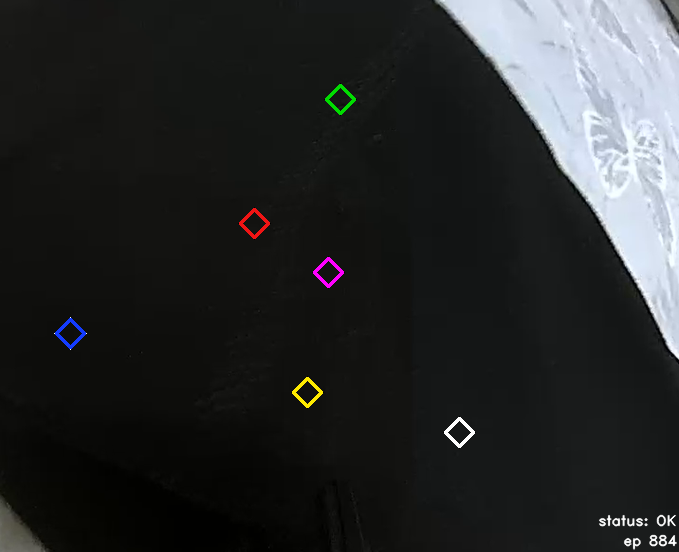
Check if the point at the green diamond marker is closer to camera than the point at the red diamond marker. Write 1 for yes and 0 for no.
0
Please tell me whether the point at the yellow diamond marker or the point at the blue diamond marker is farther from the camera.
The point at the yellow diamond marker, by depth.
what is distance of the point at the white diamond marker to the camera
It's about 16.7 centimeters away.
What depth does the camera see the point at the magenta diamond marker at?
Roughly 14.9 centimeters.
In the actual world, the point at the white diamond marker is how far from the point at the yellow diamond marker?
About 5.6 centimeters.
